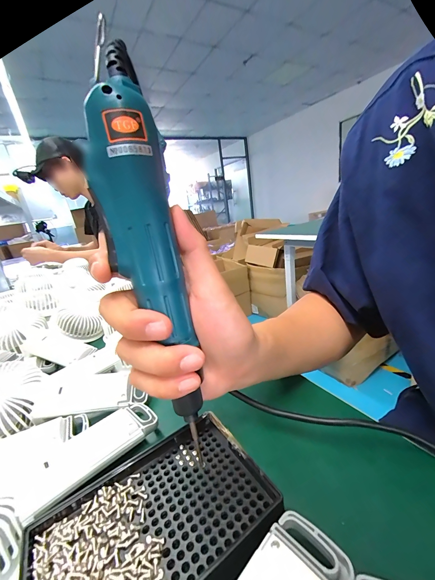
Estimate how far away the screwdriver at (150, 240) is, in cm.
14.8
